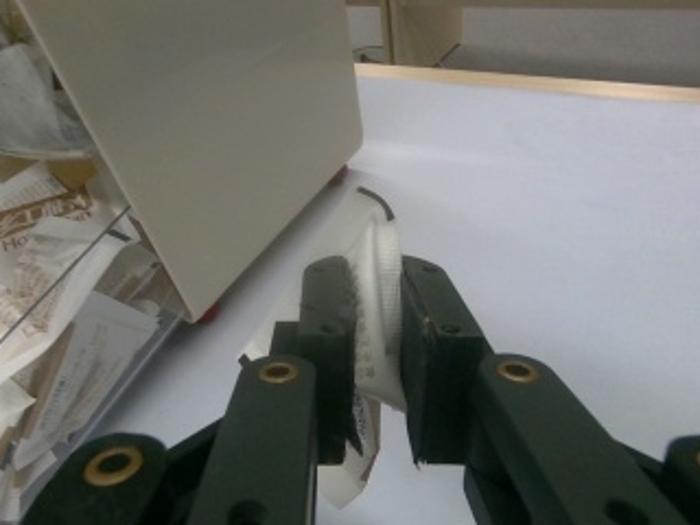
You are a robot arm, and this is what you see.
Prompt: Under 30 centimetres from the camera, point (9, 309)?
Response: yes

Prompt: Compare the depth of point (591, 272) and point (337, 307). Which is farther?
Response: point (591, 272)

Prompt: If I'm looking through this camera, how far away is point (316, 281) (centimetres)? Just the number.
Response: 9.4

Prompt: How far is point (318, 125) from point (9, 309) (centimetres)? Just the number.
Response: 15.9

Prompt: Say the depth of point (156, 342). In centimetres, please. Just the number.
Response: 19.5

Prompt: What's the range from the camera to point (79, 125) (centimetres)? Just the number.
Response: 14.2

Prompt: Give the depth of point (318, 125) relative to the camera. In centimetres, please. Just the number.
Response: 24.4

